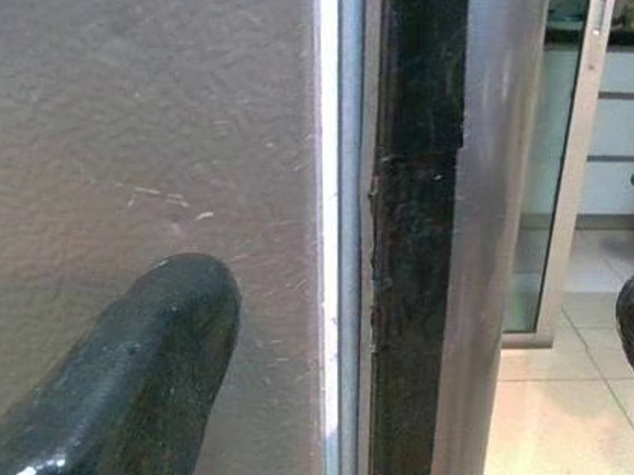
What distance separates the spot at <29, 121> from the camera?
~101 mm
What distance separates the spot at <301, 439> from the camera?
~136 mm
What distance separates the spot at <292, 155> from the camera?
~103 mm
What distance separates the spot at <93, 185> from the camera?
~105 mm
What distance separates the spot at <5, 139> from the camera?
~103 mm
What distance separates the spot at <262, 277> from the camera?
~113 mm
